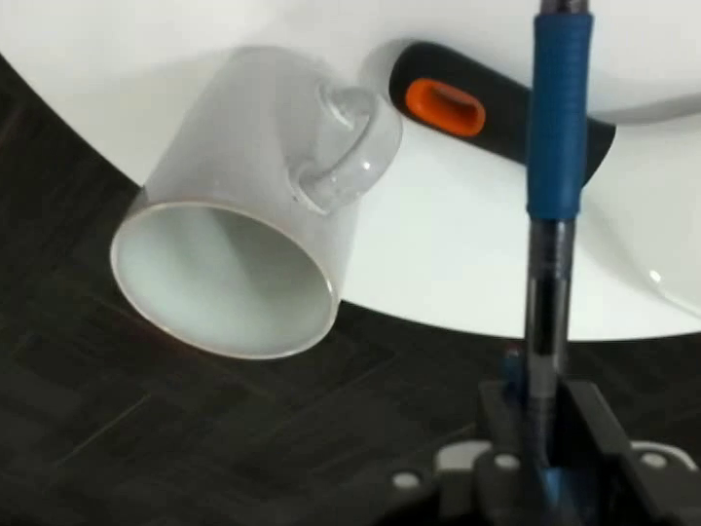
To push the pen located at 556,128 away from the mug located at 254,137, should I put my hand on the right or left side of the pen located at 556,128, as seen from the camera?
left
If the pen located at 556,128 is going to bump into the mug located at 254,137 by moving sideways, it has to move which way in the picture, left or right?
left
